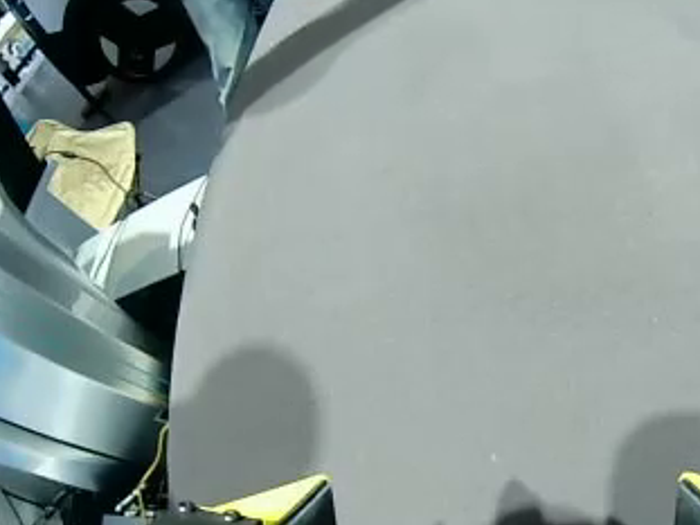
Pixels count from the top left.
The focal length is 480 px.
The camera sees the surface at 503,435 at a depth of 9.3 inches.
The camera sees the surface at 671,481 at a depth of 7.1 inches.
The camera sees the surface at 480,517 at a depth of 8.6 inches.
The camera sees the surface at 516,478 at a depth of 8.7 inches.
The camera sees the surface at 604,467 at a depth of 7.9 inches.
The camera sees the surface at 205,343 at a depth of 14.8 inches.
